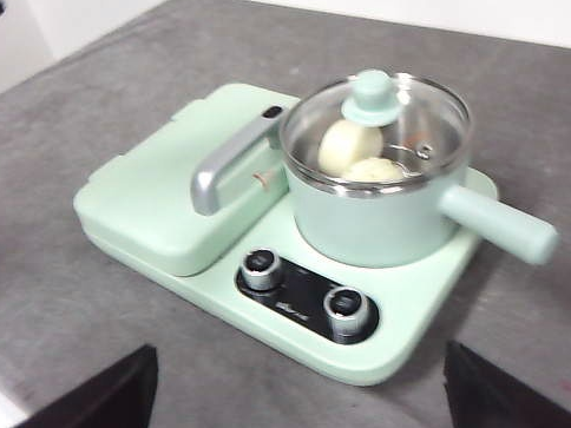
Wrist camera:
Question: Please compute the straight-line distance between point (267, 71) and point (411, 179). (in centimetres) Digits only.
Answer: 51.2

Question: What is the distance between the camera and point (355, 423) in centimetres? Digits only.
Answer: 40.4

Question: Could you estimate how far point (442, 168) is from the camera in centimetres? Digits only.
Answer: 39.4

